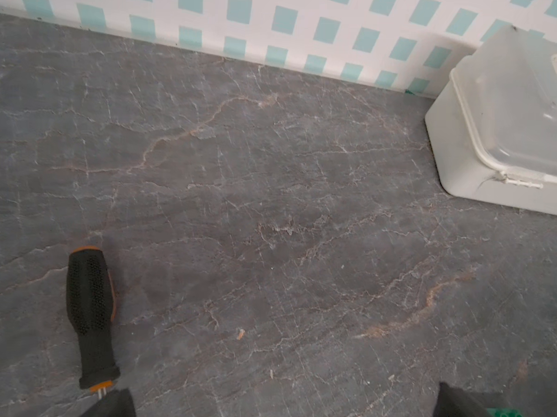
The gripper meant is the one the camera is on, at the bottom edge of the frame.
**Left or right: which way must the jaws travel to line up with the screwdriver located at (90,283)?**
Left, no doubt.

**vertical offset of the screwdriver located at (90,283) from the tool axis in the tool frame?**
Move the gripper 4.1 centimeters down.

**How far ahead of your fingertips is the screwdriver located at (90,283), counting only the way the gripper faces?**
That'd be 12.3 centimeters.

